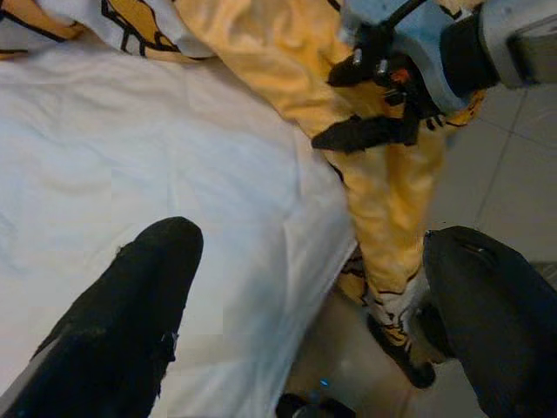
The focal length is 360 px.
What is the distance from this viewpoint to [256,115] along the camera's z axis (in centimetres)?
34.7

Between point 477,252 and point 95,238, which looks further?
point 95,238

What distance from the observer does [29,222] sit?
29.6 centimetres

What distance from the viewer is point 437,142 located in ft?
1.223

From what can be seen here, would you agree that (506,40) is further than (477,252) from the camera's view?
Yes

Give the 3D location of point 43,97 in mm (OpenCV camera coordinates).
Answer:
(-235, -111, 352)

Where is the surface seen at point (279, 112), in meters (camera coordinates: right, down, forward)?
(-0.001, -0.094, 0.345)

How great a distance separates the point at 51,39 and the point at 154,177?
0.207 m

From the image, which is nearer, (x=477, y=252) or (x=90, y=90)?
(x=477, y=252)

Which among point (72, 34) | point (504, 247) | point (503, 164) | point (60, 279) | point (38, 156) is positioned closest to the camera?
point (504, 247)

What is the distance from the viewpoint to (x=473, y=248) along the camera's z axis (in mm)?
84

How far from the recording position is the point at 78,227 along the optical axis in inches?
11.61

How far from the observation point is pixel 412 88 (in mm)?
245

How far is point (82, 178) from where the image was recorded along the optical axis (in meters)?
0.313

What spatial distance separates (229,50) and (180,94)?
7.8 centimetres

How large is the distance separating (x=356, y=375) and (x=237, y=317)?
2.217ft

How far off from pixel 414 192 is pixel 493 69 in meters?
0.194

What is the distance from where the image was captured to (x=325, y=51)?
0.338 m

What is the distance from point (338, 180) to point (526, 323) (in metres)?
0.296

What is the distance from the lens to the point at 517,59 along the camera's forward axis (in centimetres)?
20.4

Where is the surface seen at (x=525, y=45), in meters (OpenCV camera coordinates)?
(0.135, -0.091, 0.197)

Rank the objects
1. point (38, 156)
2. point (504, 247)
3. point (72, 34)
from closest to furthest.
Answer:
point (504, 247), point (38, 156), point (72, 34)

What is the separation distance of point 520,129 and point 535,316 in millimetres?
1220
